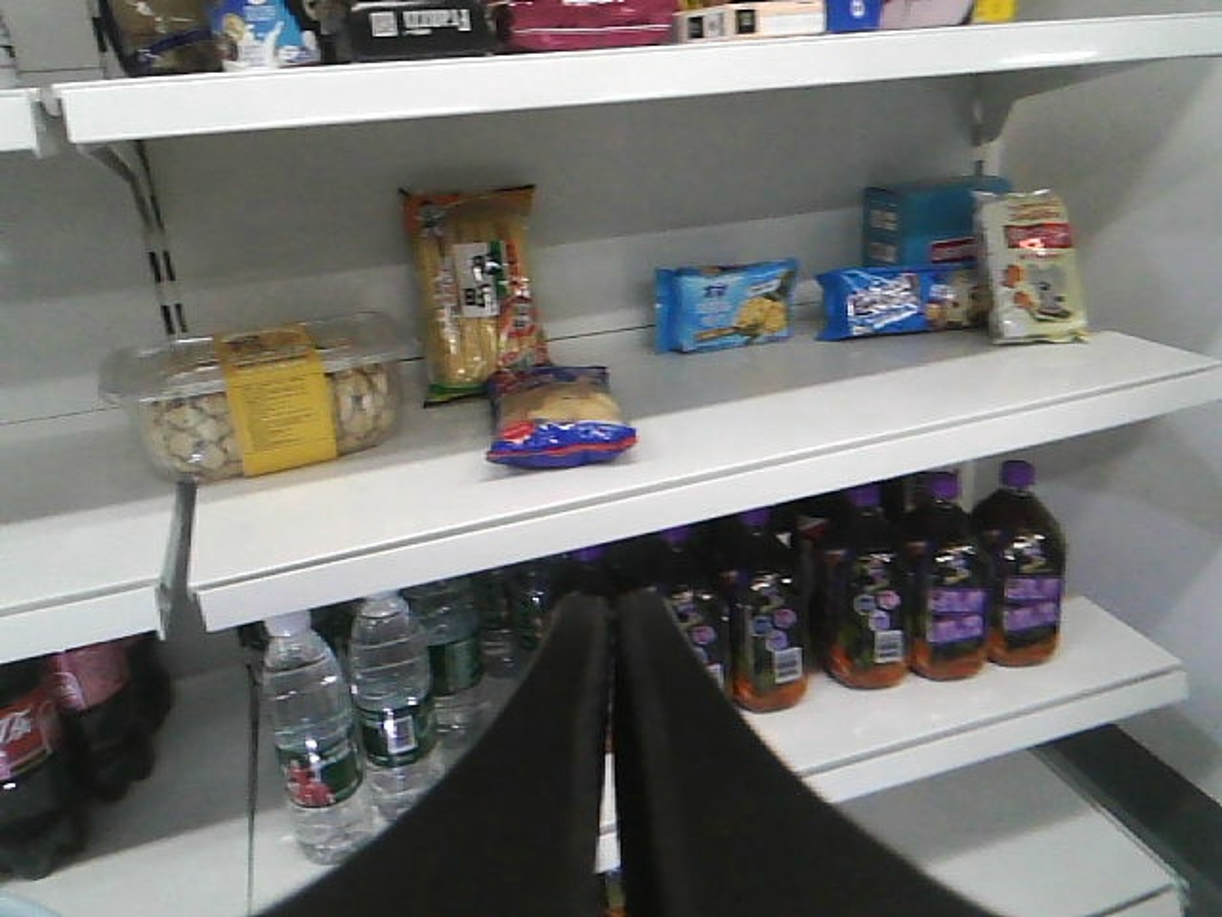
Scanning this image right to left, as in Arabic, would you reach the coke after or before the centre? Format: JSON
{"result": "after"}
Splitting the photo down the middle, which half would be wrong to throw away if the coke is needed, left or right? Format: JSON
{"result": "left"}
